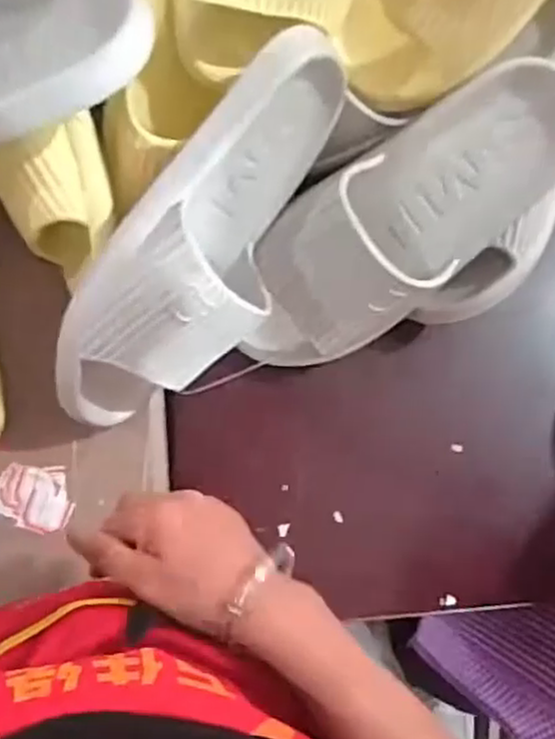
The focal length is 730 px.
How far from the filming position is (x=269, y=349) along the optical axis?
0.54m

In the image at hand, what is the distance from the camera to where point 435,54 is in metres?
0.49

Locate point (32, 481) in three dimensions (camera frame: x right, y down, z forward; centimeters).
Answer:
(-17.6, 8.0, 50.8)

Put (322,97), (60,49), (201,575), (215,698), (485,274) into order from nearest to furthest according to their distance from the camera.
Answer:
(215,698), (201,575), (60,49), (322,97), (485,274)

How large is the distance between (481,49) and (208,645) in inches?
15.75

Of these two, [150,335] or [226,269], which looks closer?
[150,335]

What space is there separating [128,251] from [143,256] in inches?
0.42

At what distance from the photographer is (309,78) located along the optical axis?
45.0 cm

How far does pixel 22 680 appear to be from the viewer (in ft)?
0.93

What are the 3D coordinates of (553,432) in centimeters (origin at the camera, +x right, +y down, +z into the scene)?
(22.4, 5.3, 60.5)

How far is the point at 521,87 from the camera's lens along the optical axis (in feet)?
1.66

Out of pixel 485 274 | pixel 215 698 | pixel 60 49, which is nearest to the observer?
pixel 215 698

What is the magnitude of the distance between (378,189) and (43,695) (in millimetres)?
377

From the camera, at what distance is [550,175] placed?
20.30 inches

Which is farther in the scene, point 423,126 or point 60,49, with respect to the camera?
point 423,126

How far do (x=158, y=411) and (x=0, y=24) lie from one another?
0.849 feet

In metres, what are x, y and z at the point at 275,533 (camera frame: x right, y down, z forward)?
(-0.002, 0.124, 0.538)

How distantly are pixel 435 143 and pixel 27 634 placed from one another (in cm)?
39.8

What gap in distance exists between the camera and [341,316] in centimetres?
50.8

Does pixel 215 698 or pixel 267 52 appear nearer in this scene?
pixel 215 698

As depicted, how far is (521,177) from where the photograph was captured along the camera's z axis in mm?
520

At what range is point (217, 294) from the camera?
43.9cm

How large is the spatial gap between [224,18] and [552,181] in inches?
9.34
